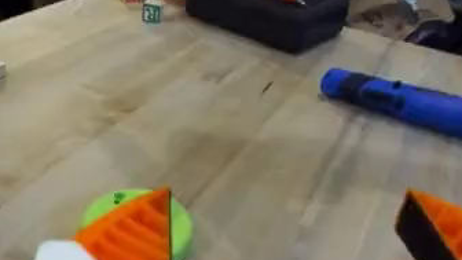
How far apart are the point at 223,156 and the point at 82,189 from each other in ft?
0.516

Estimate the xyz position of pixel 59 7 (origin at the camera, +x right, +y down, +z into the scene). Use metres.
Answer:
(-0.292, -0.208, 0.848)

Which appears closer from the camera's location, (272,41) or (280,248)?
(280,248)

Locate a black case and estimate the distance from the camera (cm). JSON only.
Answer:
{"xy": [264, 3], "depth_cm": 83.1}

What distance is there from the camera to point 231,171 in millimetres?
508

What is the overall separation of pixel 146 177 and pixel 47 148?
0.110 metres

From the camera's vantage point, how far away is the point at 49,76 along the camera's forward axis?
0.628 metres

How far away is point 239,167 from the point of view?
0.518 meters

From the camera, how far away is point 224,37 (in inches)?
33.00

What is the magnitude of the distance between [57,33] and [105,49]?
0.092 m

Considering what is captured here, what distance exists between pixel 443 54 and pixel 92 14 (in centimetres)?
60.1

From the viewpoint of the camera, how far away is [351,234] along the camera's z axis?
45.2 cm

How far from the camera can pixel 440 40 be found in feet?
5.294

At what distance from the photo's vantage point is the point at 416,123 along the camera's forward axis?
65.7 cm

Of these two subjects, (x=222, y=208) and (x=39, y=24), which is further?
(x=39, y=24)

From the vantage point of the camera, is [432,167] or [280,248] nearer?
[280,248]

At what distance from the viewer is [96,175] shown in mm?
464

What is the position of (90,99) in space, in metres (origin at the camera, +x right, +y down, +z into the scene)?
(-0.169, -0.037, 0.590)

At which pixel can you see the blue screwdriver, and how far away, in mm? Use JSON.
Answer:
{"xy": [408, 105], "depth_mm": 642}
